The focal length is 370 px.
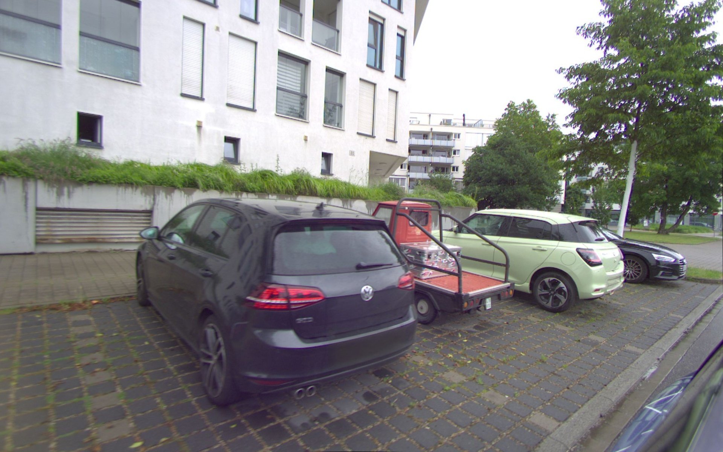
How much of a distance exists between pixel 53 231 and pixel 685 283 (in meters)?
14.0

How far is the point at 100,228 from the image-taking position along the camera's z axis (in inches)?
312

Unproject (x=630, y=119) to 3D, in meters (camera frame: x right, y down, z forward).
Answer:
(8.38, -3.01, 11.45)

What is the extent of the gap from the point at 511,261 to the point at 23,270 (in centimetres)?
729

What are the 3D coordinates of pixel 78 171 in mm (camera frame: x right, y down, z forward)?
(-5591, -965, 7503)

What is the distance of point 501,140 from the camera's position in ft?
159

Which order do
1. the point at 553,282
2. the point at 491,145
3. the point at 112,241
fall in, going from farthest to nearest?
the point at 491,145 > the point at 112,241 > the point at 553,282

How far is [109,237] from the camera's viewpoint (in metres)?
8.06

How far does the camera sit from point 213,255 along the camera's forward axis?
3.02 meters

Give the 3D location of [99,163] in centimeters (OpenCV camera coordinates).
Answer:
(-590, -129, 856)

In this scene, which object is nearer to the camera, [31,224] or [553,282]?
[553,282]

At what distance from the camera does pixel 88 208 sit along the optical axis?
7612 mm

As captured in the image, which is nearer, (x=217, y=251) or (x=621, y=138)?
(x=217, y=251)

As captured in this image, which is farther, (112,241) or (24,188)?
(112,241)

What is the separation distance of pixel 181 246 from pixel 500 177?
139 ft

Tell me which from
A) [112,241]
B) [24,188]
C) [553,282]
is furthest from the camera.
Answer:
[112,241]

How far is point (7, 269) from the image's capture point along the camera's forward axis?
5.82 m

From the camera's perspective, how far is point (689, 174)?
33908mm

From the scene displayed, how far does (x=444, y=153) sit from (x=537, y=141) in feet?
61.5

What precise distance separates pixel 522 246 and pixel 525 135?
4531 centimetres

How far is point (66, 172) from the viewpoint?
7.44 m

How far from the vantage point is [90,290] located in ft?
16.3

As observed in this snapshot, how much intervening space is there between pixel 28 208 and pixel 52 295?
139 inches
